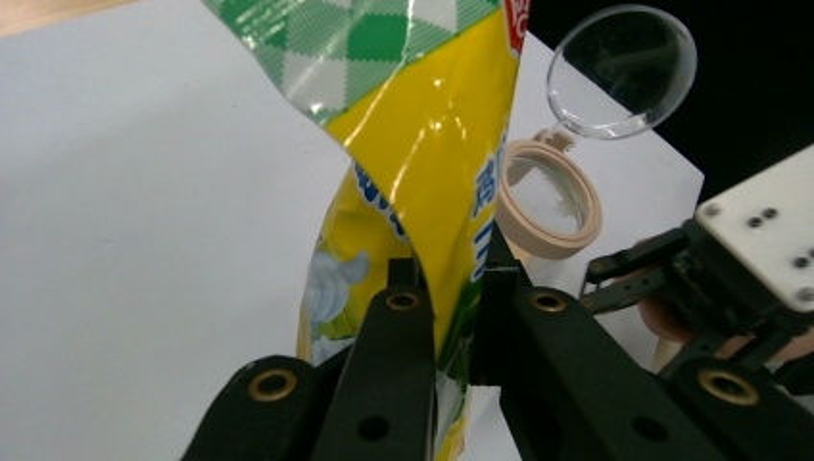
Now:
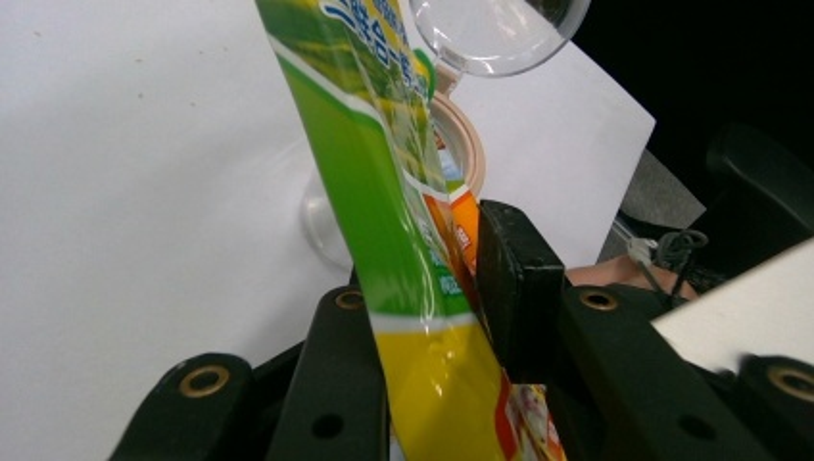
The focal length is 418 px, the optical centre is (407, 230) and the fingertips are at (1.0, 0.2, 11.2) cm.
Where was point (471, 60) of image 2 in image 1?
[590, 128]
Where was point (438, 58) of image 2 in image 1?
[561, 124]
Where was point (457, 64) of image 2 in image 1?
[577, 130]
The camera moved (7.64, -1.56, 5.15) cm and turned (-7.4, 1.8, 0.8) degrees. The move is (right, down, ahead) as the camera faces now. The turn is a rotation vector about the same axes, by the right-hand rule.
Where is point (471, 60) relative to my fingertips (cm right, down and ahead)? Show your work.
Same point in image 1: (590, 128)
Lens distortion: small
Corrected for the turn = (590, 128) rotated by (7.4, -1.8, -0.8) degrees = (580, 68)
Shift in x = 580 − 471 = 109 px
Pixels from centre = 580 − 407 = 173 px
Depth = (focal length × move right − pixels from centre × move ahead) / shift = (418 × 7.64 − 173 × 5.15) / 109 = (3193.52 − 890.95) / 109 = 2302.57 / 109 = 21.1 cm
Right of the camera = (x − centre x) × depth / focal length = (471 − 407) × 21.1 / 418 = 3.2 cm
Down from the camera = (y − centre y) × depth / focal length = (60 − 230) × 21.1 / 418 = -8.6 cm
From the fingertips = (right, down, depth) − fingertips = (3.2, -8.6, 21.1) − (1.0, 0.2, 11.2) = (2.2, -8.8, 9.9) cm
Is that point where the fingertips would close? no
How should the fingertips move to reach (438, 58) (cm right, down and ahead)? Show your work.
Same point in image 1: (561, 124)
Lens distortion: small
Corrected for the turn = (561, 124) rotated by (7.4, -1.8, -0.8) degrees = (551, 64)
Shift in x = 551 − 438 = 113 px
Pixels from centre = 551 − 407 = 144 px
Depth = (focal length × move right − pixels from centre × move ahead) / shift = (418 × 7.64 − 144 × 5.15) / 113 = (3193.52 − 741.6) / 113 = 2451.92 / 113 = 21.7 cm
Right of the camera = (x − centre x) × depth / focal length = (438 − 407) × 21.7 / 418 = 1.6 cm
Down from the camera = (y − centre y) × depth / focal length = (58 − 230) × 21.7 / 418 = -8.9 cm
From the fingertips = (right, down, depth) − fingertips = (1.6, -8.9, 21.7) − (1.0, 0.2, 11.2) = (0.6, -9.1, 10.5) cm
Is that point where the fingertips would close? no
